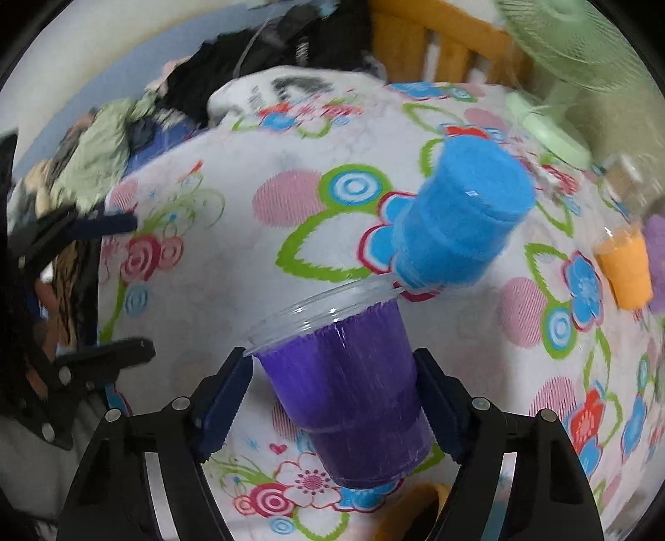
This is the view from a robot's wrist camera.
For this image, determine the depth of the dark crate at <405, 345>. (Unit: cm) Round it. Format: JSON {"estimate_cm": null}
Distance of the flowered tablecloth at <233, 233> from the lens in cm? Round it. Format: JSON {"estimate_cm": 18}
What's the distance from my viewpoint to the point at <379, 449> in cm? Round it. Format: JSON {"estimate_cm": 8}
